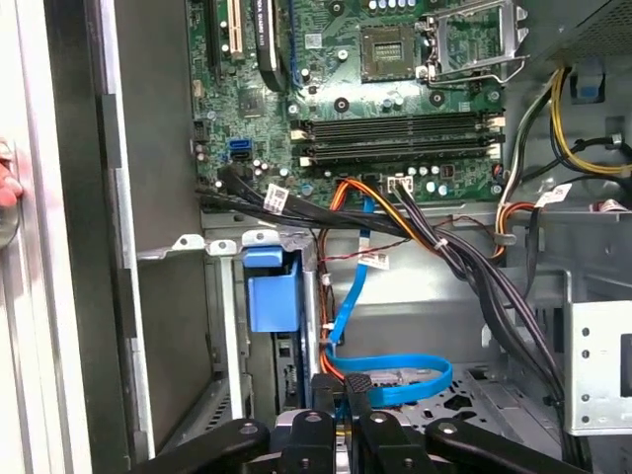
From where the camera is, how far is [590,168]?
0.267m

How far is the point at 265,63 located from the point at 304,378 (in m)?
0.190

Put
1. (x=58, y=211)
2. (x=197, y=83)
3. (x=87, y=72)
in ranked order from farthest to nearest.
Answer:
1. (x=58, y=211)
2. (x=197, y=83)
3. (x=87, y=72)

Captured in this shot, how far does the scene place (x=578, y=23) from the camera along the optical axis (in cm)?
22.0

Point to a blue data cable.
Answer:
[407,394]

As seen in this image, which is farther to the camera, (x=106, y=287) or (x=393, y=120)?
(x=393, y=120)

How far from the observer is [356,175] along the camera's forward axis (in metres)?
0.309

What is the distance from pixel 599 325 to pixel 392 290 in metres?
0.178

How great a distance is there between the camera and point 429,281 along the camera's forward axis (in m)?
0.336

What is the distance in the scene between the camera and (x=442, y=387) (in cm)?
18.2

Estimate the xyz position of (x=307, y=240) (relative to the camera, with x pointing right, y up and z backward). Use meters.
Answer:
(-0.004, 0.001, -0.237)

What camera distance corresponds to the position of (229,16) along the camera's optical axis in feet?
0.979

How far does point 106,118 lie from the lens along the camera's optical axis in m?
0.169

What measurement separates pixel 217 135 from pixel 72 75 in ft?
0.517

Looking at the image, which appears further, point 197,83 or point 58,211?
point 58,211

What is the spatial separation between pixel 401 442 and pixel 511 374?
26.5cm

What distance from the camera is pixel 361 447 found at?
107 mm

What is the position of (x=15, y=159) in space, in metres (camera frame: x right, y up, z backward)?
(-0.269, 0.074, -0.350)
